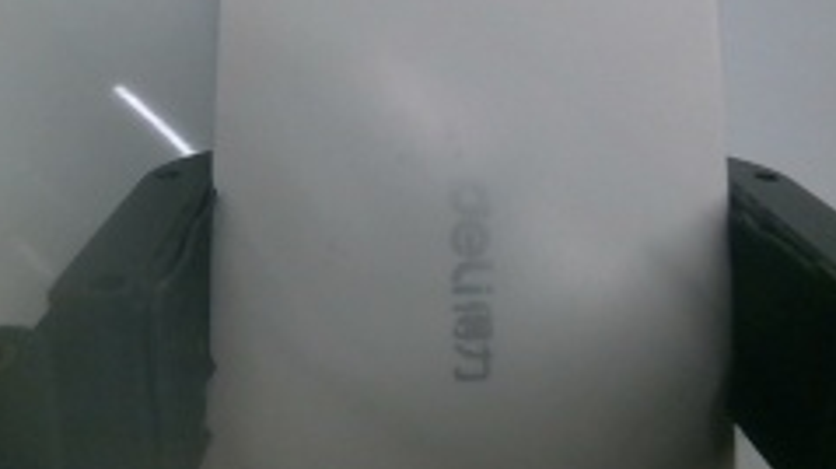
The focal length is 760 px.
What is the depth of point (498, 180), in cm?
8.7
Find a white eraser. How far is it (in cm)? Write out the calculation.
Pixel: (466, 425)
Edge pixels: (218, 175), (722, 175)
Apparent span = 722 - 218 = 504 px
Actual span ~ 5.8 cm
Distance from the camera = focal length * actual span / apparent span = 760 * 5.8 / 504 = 8.7 cm
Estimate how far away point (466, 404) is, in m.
0.084
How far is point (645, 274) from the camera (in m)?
0.085
